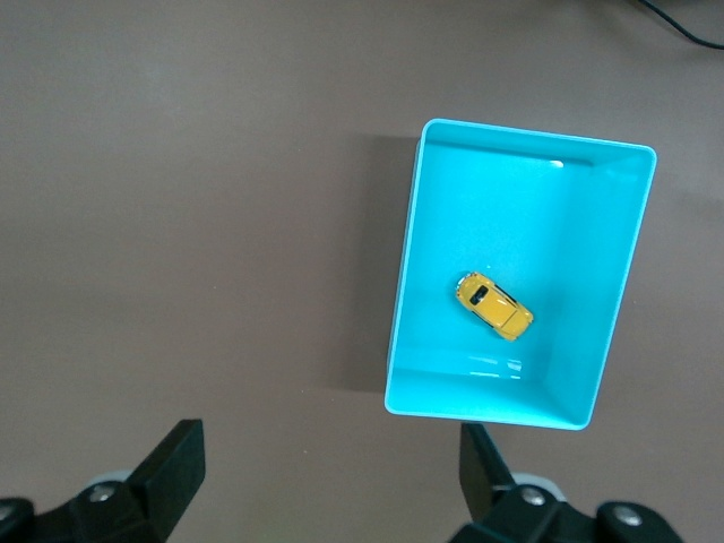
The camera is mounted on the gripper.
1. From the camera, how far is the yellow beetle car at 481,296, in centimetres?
53.4
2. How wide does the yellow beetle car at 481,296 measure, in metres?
0.043
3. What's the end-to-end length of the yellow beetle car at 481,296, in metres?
0.102
